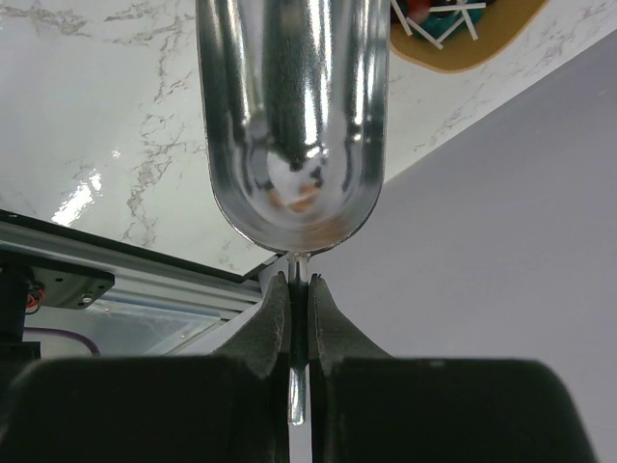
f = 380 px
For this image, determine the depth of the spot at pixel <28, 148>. approximately 242 mm
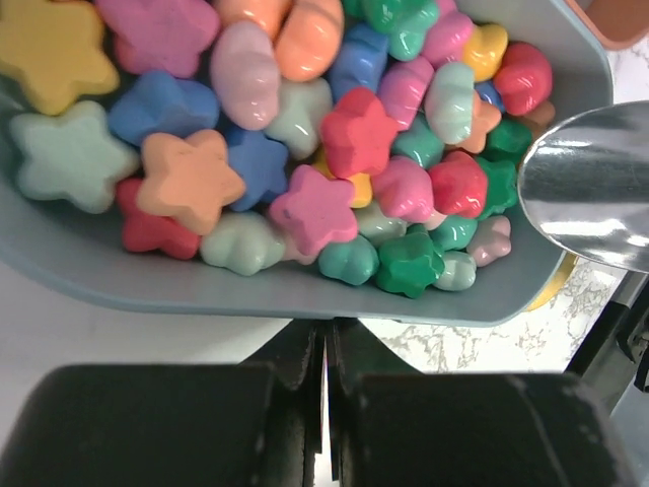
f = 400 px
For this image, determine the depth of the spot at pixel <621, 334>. approximately 350 mm
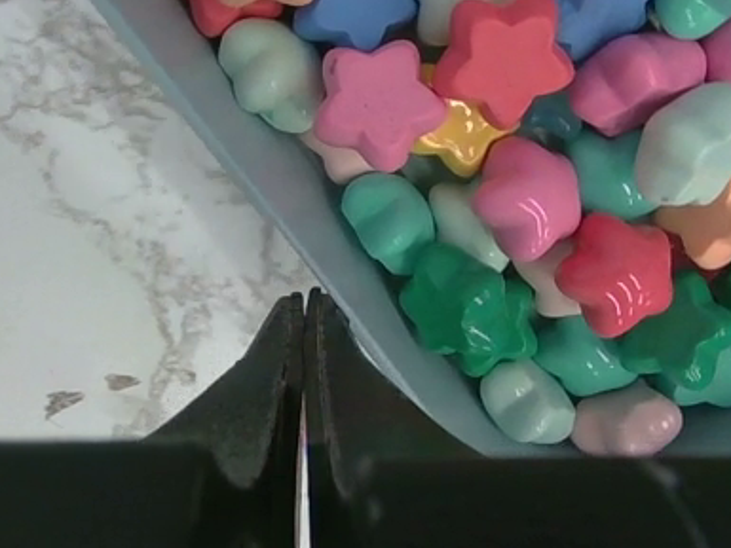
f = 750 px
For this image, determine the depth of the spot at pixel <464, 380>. approximately 169 mm
